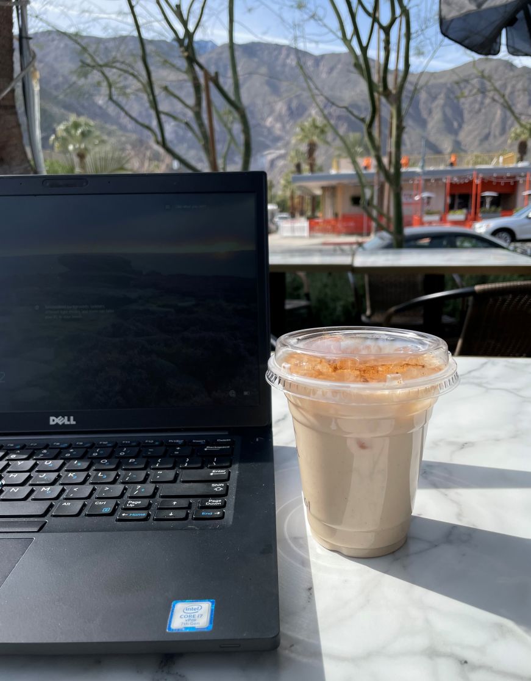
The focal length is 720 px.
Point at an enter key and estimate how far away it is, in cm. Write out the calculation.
Position in the image: (205, 475)
Edge pixels: (181, 477), (229, 474)
Span in pixels = √((229 - 181)² + (477 - 474)²) = 48 px
Actual span ≈ 3.0 cm
Distance from the camera = focal length · actual span / span in pixels = 720 · 3.0 / 48 = 45.0 cm
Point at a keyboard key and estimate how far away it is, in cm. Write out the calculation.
Position in the image: (194, 489)
Edge pixels: (161, 491), (228, 489)
Span in pixels = √((228 - 161)² + (491 - 489)²) = 67 px
Actual span ≈ 4.0 cm
Distance from the camera = focal length · actual span / span in pixels = 720 · 4.0 / 67 = 43.0 cm
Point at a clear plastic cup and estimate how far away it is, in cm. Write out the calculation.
Position in the image: (361, 427)
Edge pixels: (359, 556), (363, 327)
Span in pixels = √((363 - 359)² + (556 - 327)²) = 229 px
Actual span ≈ 12.5 cm
Distance from the camera = focal length · actual span / span in pixels = 720 · 12.5 / 229 = 39.3 cm
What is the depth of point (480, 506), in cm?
43.7
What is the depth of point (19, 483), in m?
0.44
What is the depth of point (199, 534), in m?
0.39
